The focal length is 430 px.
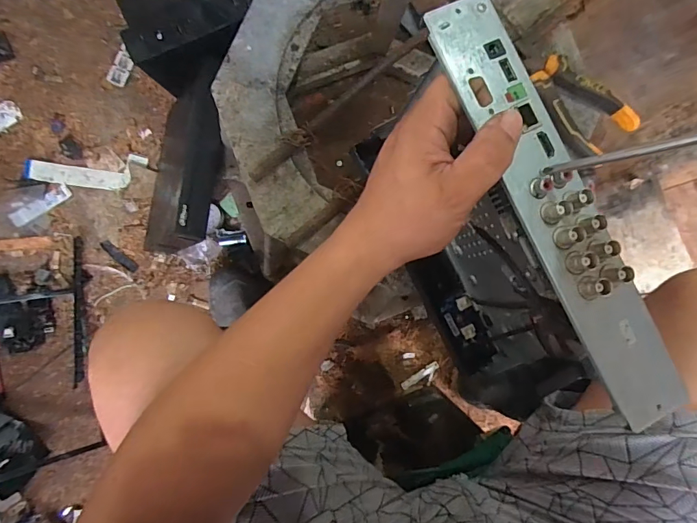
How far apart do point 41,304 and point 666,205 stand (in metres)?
1.048

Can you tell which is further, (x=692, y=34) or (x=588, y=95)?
(x=692, y=34)

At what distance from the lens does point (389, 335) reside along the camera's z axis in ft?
2.655

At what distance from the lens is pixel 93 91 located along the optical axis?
79.5cm

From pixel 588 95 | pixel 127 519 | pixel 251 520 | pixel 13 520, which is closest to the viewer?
pixel 127 519

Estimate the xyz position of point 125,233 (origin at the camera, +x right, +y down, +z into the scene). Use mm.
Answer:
(-405, -50, 774)

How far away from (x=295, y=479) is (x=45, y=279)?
2.181 ft

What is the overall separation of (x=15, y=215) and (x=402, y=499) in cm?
78.6

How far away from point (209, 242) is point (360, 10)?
543 millimetres

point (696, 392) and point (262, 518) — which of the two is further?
point (696, 392)

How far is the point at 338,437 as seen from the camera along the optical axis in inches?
16.04

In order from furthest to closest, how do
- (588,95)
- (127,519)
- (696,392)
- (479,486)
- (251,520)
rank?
(588,95) → (479,486) → (696,392) → (251,520) → (127,519)

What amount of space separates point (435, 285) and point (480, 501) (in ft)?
0.684

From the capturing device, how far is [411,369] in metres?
0.814

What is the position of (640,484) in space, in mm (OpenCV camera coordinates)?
(246, 188, 369)

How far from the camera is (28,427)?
730 mm

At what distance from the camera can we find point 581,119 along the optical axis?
481 mm

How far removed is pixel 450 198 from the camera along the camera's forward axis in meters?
0.230

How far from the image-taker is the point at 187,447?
9.36 inches

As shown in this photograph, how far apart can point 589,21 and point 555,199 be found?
0.568m

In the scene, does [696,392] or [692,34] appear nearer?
[696,392]

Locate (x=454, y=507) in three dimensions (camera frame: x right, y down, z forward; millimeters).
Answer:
(97, 224, 397)

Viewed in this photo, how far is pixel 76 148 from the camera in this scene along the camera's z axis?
787mm
